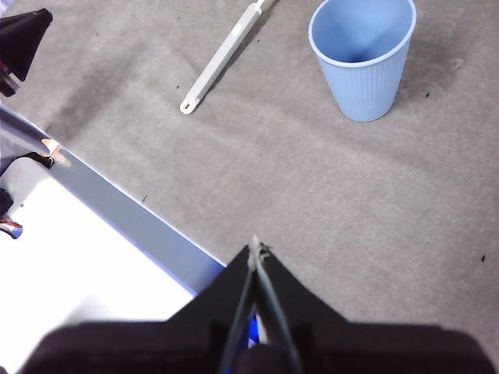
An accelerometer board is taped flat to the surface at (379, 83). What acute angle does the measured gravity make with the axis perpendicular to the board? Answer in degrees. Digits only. 83
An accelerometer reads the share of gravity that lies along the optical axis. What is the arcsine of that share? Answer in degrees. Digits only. 62
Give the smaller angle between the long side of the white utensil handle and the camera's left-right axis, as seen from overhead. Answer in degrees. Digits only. 52
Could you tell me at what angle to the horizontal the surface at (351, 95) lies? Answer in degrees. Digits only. 82
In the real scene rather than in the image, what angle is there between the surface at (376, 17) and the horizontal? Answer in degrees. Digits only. 80
